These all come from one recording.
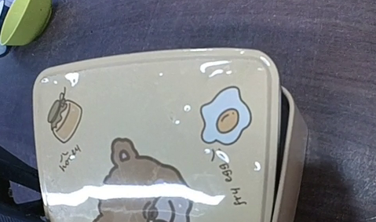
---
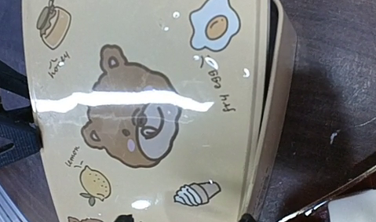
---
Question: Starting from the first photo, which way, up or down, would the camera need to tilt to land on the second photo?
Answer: Down

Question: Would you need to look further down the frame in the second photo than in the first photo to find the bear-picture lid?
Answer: No

